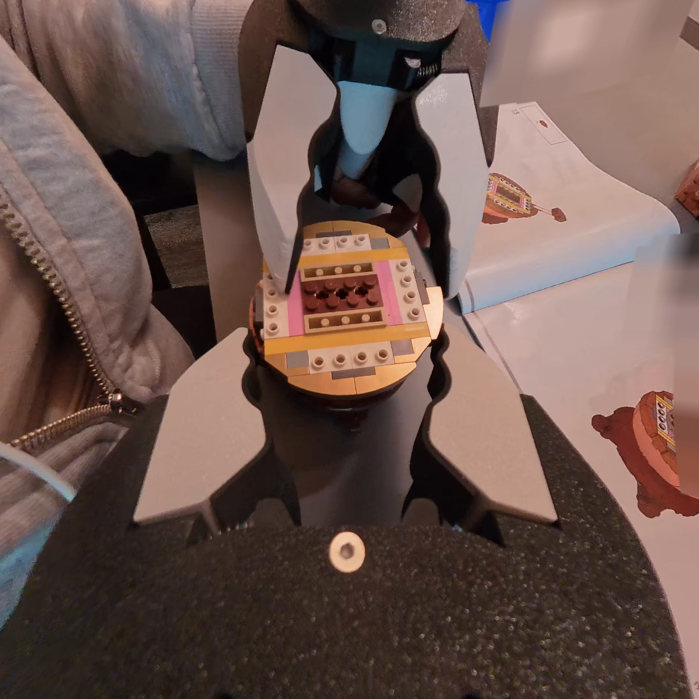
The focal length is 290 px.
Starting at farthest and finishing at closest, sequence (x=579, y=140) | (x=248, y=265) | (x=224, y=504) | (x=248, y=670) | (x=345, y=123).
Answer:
(x=579, y=140) > (x=248, y=265) > (x=345, y=123) > (x=224, y=504) > (x=248, y=670)

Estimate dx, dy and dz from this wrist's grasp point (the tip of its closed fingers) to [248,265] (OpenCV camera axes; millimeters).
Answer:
(-69, -48, 60)

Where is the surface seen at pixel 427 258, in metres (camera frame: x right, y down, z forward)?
(0.056, -0.065, 0.209)

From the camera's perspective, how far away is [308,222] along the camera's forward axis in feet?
0.72

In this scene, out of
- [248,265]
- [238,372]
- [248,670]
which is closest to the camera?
[248,670]

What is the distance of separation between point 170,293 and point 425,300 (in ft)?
1.04

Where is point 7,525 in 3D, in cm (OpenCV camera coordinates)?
(-10.9, 5.6, 9.3)

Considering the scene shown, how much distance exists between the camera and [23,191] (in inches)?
3.94

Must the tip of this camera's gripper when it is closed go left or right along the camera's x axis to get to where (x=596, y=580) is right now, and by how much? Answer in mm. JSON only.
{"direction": "right", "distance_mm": 43}

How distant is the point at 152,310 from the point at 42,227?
0.324 ft

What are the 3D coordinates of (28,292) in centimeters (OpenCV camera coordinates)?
(-12.1, -2.1, 11.1)

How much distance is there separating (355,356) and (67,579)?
0.09 m

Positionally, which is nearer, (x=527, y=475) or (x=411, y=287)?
(x=527, y=475)

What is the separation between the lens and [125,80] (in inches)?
7.63

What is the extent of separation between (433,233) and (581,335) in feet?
0.44

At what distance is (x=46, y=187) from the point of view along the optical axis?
107 millimetres

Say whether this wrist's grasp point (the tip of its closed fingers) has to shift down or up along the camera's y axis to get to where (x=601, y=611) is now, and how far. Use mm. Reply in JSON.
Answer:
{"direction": "down", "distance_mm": 51}

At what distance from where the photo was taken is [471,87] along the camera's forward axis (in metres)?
0.12

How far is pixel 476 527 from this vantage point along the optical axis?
0.06 metres

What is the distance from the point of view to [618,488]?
152 millimetres

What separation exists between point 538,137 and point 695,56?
262 mm

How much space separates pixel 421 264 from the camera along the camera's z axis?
0.21 metres

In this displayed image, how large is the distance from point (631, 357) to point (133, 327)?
1.009 ft

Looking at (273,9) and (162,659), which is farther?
(273,9)

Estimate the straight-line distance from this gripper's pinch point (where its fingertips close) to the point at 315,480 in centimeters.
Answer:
8.0

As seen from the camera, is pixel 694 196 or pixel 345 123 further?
pixel 694 196

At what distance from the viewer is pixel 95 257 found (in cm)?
12.2
